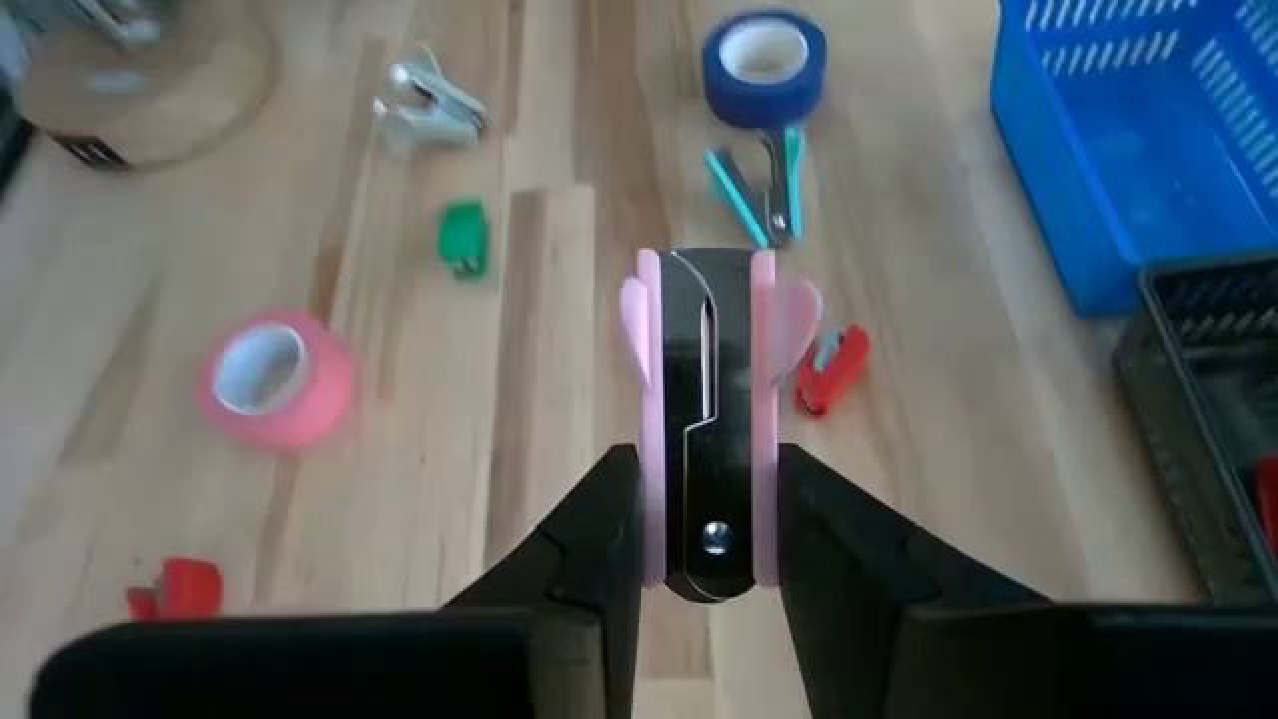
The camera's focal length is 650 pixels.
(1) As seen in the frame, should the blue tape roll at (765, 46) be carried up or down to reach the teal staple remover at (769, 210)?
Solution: down
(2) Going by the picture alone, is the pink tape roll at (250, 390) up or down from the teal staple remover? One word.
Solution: down
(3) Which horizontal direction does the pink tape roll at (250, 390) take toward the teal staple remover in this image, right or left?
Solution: right
